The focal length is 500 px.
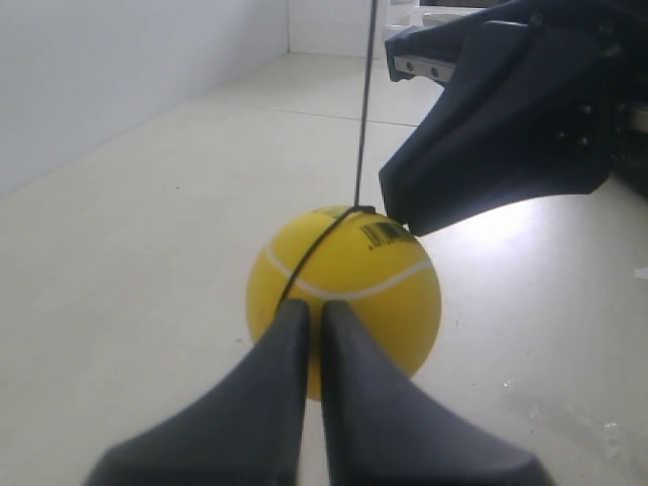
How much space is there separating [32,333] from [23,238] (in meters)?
0.150

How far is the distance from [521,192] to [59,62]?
1.934 ft

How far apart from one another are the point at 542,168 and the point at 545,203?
41.0 centimetres

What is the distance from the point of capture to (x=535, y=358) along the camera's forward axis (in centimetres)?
35.0

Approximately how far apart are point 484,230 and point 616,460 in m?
0.243

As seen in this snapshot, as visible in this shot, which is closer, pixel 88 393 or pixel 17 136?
pixel 88 393

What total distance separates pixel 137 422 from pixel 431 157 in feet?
0.834

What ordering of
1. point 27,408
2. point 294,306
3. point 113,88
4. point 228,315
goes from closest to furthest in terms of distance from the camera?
point 294,306 → point 27,408 → point 228,315 → point 113,88

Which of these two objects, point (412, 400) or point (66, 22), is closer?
point (412, 400)

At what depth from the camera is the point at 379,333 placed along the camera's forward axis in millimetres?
128

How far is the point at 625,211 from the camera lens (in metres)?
0.522

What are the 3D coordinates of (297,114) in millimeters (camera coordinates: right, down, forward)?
(-39, -166, 785)

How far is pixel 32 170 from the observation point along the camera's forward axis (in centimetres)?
59.2

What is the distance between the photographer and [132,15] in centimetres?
67.9

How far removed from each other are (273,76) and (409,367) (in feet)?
2.976

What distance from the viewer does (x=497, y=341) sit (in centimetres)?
36.4

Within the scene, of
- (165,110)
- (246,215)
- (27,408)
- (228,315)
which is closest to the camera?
(27,408)

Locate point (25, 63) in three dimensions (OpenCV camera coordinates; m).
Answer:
(-0.324, -0.172, 0.550)

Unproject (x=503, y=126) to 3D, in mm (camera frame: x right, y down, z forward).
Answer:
(55, -29, 153)

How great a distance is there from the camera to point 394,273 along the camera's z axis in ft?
0.429

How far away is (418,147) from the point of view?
16.1 cm

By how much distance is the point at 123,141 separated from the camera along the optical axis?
69.8 centimetres

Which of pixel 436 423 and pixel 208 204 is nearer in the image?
pixel 436 423
